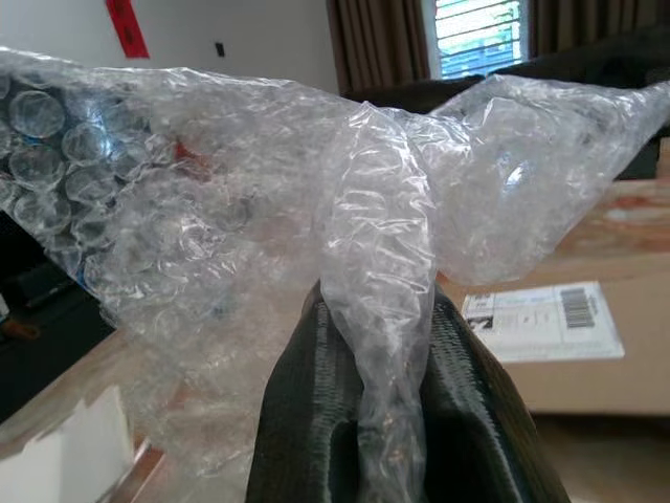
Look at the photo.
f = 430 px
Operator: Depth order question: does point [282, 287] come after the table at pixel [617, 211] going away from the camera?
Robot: No.
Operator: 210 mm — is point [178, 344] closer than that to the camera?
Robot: Yes.
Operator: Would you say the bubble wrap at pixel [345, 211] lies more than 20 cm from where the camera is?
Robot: No.
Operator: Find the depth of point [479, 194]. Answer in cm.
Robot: 10.6 cm.
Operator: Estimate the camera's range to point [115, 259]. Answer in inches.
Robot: 4.7 in.
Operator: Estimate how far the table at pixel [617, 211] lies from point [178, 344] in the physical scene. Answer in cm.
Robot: 56.7 cm.
